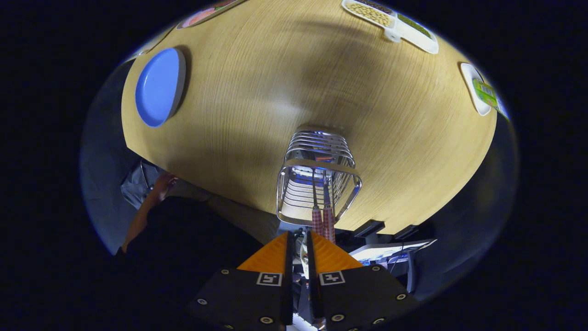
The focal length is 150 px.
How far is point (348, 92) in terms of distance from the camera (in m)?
0.152

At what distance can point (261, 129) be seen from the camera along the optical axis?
208mm

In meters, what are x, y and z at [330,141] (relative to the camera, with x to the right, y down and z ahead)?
(0.037, -0.039, 0.162)

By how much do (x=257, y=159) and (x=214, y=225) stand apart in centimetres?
18.9

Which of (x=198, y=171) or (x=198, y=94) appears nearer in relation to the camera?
(x=198, y=94)

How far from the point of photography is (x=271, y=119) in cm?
19.5

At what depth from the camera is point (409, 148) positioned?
183mm

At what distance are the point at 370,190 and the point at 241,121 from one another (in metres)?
0.255

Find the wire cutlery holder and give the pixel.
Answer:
(319, 177)

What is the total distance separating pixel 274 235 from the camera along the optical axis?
0.313 m

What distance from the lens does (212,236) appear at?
0.238m

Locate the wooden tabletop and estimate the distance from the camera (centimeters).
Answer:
(257, 92), 16.9 centimeters

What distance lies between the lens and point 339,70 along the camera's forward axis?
134 mm

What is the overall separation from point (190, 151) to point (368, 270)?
0.353m

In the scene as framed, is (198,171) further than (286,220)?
Yes

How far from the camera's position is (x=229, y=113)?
196 mm

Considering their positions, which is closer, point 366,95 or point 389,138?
point 366,95

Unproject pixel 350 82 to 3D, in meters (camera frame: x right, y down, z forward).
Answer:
(0.062, -0.123, 0.142)
